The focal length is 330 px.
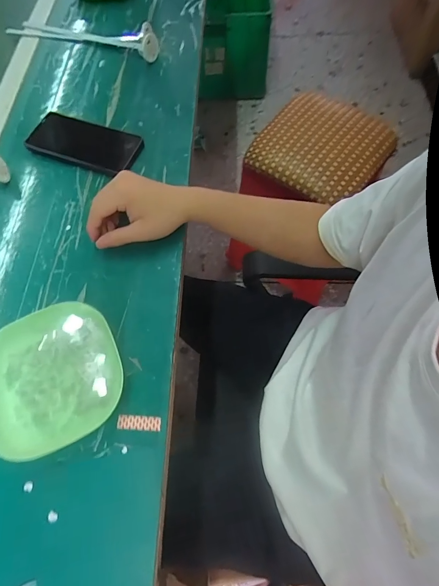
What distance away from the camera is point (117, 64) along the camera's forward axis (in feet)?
1.929

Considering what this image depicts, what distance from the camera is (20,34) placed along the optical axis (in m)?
0.640

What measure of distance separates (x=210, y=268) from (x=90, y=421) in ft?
3.244

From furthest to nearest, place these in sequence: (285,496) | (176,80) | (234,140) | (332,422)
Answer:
1. (234,140)
2. (176,80)
3. (285,496)
4. (332,422)

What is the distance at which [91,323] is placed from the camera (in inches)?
14.82

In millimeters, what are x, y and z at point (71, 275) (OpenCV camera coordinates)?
(-182, -22, 409)

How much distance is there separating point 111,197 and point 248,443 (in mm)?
508

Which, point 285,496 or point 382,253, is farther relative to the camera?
point 285,496

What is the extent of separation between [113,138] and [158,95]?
0.388 ft

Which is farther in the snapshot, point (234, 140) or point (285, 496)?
point (234, 140)

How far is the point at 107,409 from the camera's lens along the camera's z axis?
336mm

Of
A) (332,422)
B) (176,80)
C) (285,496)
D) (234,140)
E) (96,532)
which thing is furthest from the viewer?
(234,140)

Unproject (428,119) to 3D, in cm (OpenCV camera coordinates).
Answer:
(97.2, -80.7, 154.8)

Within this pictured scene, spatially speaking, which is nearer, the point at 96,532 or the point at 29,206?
the point at 96,532

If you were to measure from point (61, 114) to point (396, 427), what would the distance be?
0.605 meters

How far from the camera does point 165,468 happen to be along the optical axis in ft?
1.070

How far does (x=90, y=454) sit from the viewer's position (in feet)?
1.085

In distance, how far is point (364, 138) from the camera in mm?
773

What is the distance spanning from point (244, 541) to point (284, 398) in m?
0.257

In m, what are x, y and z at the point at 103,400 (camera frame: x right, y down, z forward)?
(-0.119, 0.110, 0.342)

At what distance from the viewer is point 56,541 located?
0.306 meters

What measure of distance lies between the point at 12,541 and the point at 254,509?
1.276ft

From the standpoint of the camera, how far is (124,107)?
52.5 cm
